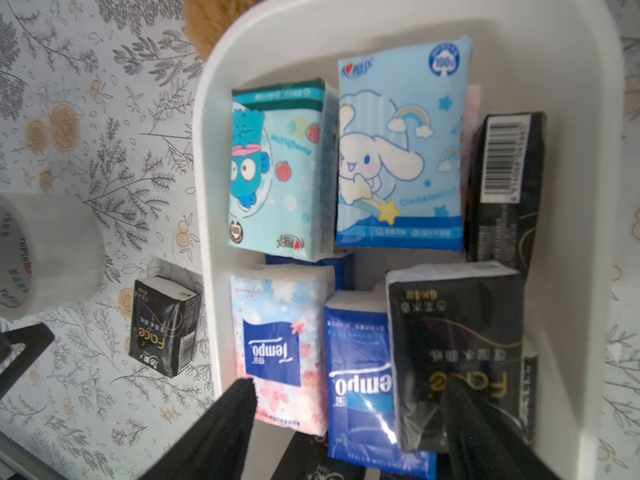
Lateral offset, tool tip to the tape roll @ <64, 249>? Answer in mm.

Left by 236 millimetres

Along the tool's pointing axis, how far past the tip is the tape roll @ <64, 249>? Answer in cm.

13.0 centimetres

